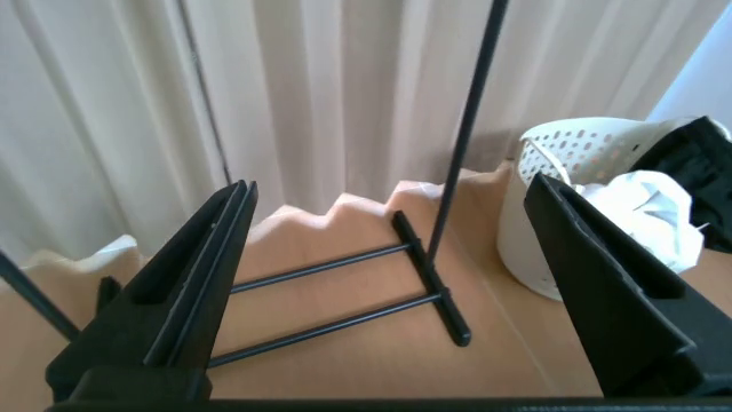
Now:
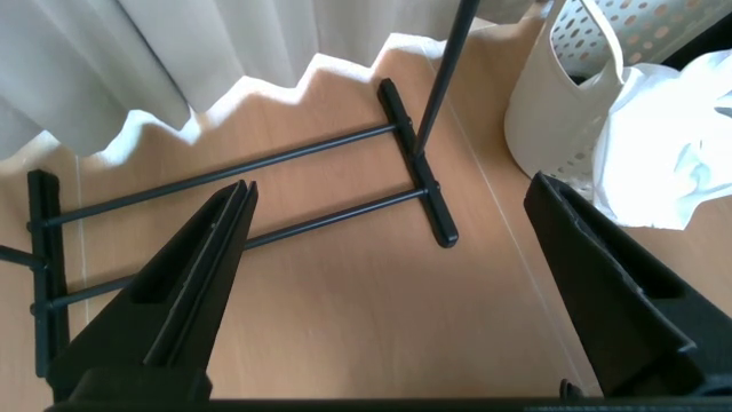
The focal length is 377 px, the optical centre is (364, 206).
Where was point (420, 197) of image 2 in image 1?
[434, 301]
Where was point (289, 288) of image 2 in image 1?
[321, 384]
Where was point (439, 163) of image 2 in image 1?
[449, 277]
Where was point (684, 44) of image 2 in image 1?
hidden
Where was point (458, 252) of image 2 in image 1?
[472, 349]
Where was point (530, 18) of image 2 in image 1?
[504, 170]
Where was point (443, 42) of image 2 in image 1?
[441, 185]
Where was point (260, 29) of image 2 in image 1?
[307, 170]
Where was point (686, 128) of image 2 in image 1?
[625, 223]
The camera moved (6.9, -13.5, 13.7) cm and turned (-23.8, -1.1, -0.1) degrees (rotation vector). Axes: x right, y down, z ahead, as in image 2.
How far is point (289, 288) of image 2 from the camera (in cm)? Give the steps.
Match in image 1: (321, 384)
Lens distortion: small
Corrected for the turn = (321, 384) rotated by (23.8, 1.1, 0.1) degrees = (332, 215)
Shift in y = 215 - 288 = -73 px
Pixels from centre = 215 - 206 = 9 px
Depth = (focal length * move down - pixels from centre * move ahead) / shift = (377 * (-13.5) - 9 * 13.7) / (-73) = (-5089.5 - 123.3) / (-73) = -5212.8 / (-73) = 71.4 cm
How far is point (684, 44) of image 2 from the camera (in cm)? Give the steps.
Match in image 1: hidden, so can't triangulate
Depth by eye: about 71.9 cm
